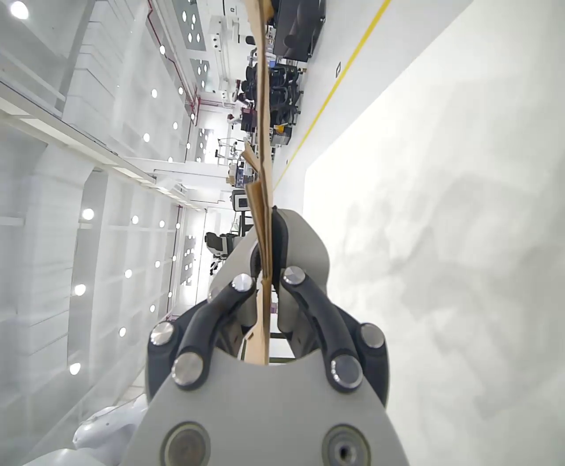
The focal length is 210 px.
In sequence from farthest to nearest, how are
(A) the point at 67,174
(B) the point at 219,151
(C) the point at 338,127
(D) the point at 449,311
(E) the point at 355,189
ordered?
(B) the point at 219,151 > (A) the point at 67,174 > (C) the point at 338,127 > (E) the point at 355,189 > (D) the point at 449,311

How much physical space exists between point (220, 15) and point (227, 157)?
3.471 m

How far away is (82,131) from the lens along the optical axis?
11.364 ft

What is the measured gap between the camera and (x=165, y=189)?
5.568 metres

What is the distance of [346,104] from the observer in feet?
6.296

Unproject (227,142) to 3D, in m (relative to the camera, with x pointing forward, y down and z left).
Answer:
(6.455, -2.492, 1.481)

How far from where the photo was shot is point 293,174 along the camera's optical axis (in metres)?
3.718

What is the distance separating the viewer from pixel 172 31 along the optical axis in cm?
519.2

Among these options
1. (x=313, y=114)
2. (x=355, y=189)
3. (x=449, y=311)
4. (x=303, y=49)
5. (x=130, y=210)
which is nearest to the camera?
(x=449, y=311)

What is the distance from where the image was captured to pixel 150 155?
555.7 cm

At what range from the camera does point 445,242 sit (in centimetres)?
20.5

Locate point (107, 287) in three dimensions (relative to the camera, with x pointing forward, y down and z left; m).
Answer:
(4.649, 1.482, 3.829)

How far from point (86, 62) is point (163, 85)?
8.513ft

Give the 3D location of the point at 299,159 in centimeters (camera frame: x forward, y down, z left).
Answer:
(348.0, -106.3, -39.9)

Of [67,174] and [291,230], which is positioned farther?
[67,174]

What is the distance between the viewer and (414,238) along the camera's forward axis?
0.248 m

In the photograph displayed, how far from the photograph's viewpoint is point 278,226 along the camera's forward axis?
0.109 metres

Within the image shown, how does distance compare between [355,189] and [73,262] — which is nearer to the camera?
[355,189]

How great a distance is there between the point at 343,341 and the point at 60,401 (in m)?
5.892

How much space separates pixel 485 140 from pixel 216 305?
0.250m

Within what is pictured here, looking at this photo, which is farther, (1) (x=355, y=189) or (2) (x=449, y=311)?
(1) (x=355, y=189)

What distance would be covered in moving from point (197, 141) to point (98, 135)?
315.6 centimetres

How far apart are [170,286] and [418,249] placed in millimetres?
8175
